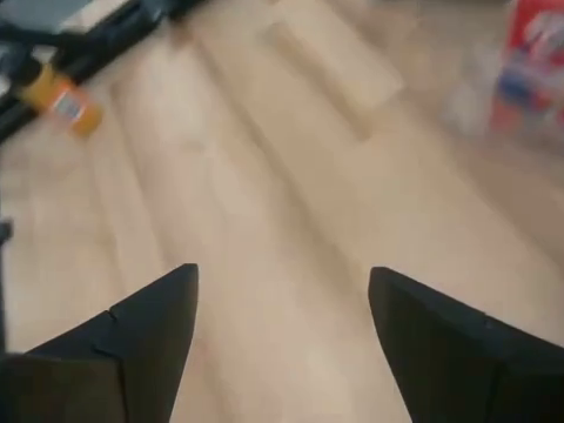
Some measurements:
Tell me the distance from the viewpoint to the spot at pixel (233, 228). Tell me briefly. Looks like 0.342 metres.
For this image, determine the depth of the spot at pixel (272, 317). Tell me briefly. Approximately 0.298 metres.
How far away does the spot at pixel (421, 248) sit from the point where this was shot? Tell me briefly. The spot at pixel (421, 248) sits about 0.285 metres away.
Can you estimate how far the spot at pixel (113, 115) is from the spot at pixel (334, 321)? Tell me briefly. Roughly 0.368 metres.
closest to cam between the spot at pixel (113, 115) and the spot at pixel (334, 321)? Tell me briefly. The spot at pixel (334, 321).
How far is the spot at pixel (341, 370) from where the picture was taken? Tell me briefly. It's roughly 0.267 metres from the lens.
